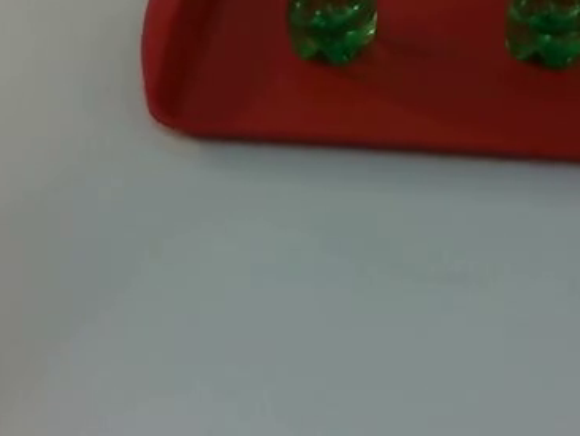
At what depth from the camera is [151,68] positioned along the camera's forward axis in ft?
2.06

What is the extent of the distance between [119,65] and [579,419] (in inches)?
15.23

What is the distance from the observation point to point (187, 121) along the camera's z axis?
1.999 feet

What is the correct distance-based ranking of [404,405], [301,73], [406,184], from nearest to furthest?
[404,405] → [406,184] → [301,73]

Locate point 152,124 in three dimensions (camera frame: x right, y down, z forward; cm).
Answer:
(-8.7, -5.9, 62.1)

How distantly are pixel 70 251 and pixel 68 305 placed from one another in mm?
40

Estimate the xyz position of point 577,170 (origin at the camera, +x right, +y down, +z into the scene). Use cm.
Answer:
(16.8, -2.8, 56.9)

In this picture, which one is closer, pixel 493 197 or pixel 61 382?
pixel 61 382

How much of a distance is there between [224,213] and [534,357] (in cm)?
19.5

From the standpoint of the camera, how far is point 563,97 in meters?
0.61

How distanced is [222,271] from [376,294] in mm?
86

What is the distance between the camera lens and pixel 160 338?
49.9cm

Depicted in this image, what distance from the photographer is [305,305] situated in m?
0.51

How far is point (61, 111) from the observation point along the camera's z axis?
635 mm

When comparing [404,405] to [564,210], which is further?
[564,210]

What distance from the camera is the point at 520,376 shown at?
46.9cm

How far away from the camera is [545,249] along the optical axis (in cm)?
52.7

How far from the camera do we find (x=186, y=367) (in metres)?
0.48

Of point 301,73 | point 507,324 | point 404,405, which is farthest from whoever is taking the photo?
point 301,73

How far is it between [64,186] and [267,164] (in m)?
0.12

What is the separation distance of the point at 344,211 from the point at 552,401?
0.541 feet

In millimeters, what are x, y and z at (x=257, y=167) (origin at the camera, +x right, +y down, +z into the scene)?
(-20, -31, 588)

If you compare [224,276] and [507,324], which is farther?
[224,276]
